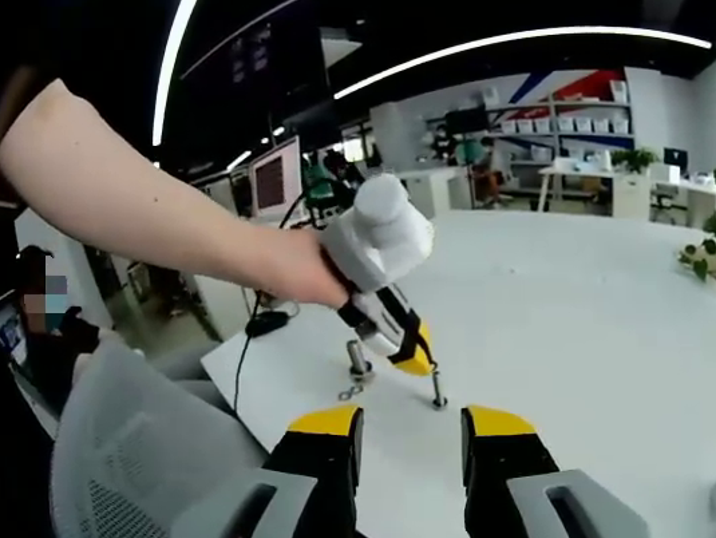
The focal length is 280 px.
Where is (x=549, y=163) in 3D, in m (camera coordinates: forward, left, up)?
(3.836, -3.211, 1.899)

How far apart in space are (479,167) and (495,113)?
4.949 ft

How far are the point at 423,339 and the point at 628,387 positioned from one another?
0.289m

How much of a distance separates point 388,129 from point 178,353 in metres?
5.683

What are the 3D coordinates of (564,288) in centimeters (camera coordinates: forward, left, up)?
(46.0, -41.1, -3.5)

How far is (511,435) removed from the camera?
0.067m

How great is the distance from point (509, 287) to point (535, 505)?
563 millimetres

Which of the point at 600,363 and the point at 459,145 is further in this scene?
the point at 459,145

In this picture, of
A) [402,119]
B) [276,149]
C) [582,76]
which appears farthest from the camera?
[402,119]

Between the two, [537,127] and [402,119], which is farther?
[402,119]

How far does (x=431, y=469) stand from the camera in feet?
0.775

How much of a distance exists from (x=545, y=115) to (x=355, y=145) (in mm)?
3799

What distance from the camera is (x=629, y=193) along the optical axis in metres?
1.604

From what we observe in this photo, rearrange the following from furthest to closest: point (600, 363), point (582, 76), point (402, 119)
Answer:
point (402, 119) > point (582, 76) > point (600, 363)

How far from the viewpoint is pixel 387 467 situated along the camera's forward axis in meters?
0.253

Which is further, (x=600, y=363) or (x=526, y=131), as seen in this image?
(x=526, y=131)

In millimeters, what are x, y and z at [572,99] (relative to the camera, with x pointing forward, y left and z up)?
(3161, -3491, 3047)

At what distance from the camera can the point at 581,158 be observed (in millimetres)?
3373

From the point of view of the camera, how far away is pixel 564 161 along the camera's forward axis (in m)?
2.286

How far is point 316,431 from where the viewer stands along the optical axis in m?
0.084

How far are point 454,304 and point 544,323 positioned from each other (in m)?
0.183

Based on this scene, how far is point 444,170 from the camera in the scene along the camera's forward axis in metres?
3.582

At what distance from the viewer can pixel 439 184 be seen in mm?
3432
